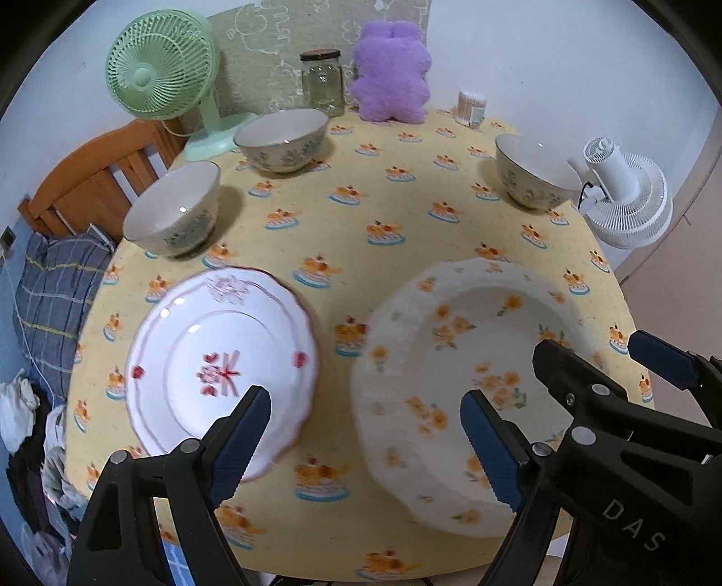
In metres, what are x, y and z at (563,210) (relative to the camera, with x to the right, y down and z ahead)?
(0.297, -0.156, 0.315)

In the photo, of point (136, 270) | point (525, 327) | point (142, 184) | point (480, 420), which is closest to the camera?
point (480, 420)

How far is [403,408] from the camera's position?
0.535ft

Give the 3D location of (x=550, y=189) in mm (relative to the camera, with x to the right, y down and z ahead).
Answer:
(209, -141, 236)

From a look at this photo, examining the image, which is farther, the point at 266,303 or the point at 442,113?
the point at 442,113

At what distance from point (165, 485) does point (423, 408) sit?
158mm

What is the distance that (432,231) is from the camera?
280 millimetres

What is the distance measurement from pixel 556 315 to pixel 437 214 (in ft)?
0.564

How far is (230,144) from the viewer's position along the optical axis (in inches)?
15.00

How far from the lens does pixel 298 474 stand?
174mm

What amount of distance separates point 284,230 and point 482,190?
25.6 cm

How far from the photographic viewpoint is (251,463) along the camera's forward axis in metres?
0.150

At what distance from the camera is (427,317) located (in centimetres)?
19.0

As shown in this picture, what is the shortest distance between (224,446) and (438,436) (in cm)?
14.0

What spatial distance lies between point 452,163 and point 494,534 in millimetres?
427

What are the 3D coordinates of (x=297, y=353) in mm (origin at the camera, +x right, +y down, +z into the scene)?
(-47, 27, 190)

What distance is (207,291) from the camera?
0.217 metres

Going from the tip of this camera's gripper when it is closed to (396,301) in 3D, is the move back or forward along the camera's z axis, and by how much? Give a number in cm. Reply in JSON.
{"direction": "forward", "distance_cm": 6.3}

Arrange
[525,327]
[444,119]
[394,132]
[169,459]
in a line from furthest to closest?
1. [444,119]
2. [394,132]
3. [525,327]
4. [169,459]

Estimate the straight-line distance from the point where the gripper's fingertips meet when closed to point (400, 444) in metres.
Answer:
0.051

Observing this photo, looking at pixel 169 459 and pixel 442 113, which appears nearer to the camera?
pixel 169 459

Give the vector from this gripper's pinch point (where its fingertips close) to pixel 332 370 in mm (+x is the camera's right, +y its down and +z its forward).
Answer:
(-24, 8, 81)

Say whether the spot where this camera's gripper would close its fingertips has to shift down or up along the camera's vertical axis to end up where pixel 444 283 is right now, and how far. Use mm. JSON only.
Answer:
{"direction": "up", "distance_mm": 58}

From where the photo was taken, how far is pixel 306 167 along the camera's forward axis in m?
0.339

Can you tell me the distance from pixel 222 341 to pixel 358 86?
463mm

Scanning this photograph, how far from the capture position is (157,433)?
0.519 feet

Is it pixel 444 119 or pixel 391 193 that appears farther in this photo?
pixel 444 119
